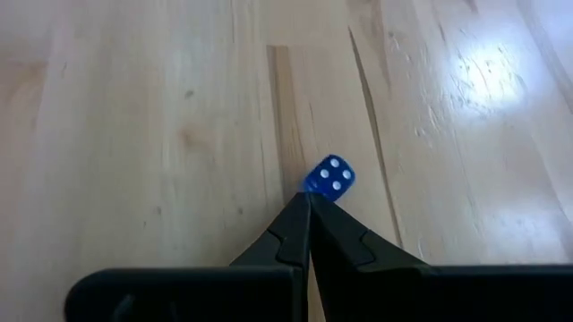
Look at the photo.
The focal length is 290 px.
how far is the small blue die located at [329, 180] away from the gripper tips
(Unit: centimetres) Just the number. 1.3
